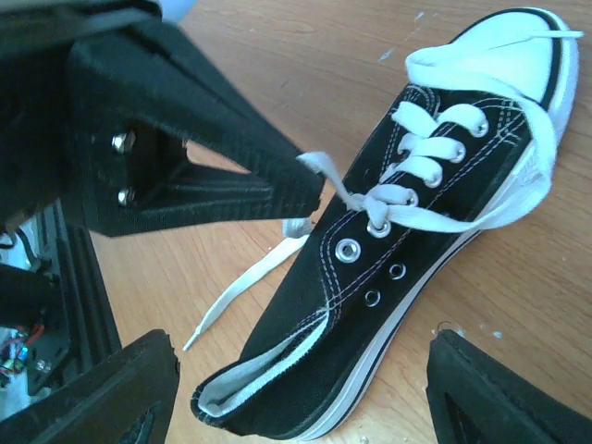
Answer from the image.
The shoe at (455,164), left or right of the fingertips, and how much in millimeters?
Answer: right by 68 mm
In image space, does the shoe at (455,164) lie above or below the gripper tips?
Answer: above
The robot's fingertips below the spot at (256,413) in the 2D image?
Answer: no
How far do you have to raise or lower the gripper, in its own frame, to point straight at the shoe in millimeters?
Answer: up by 26 mm
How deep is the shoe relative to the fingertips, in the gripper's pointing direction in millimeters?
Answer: about 85 mm
